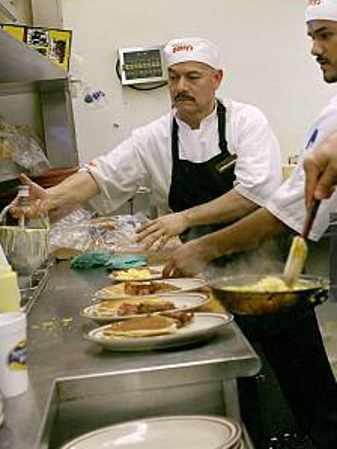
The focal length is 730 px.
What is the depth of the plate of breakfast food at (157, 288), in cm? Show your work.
Edge pixels: (95, 292), (205, 283)
Real size ≈ 31.8 cm
Size in the image = √((205 - 95)² + (292 - 283)²) = 110 px
Depth = focal length · real size / size in the image = 730 · 31.8 / 110 = 211.0 cm
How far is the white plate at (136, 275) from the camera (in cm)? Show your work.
Edge pixels: (109, 275), (162, 272)
Real size ≈ 17.4 cm
Size in the image = √((162 - 109)² + (275 - 272)²) = 53 px
Depth = focal length · real size / size in the image = 730 · 17.4 / 53 = 239.7 cm
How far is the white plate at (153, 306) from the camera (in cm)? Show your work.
Edge pixels: (82, 314), (207, 297)
Real size ≈ 32.2 cm
Size in the image = √((207 - 82)² + (314 - 297)²) = 126 px
Depth = focal length · real size / size in the image = 730 · 32.2 / 126 = 186.6 cm
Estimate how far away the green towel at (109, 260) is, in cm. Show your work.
Edge pixels: (71, 259), (146, 261)
Real size ≈ 27.3 cm
Size in the image = √((146 - 71)² + (261 - 259)²) = 75 px
Depth = focal length · real size / size in the image = 730 · 27.3 / 75 = 265.7 cm
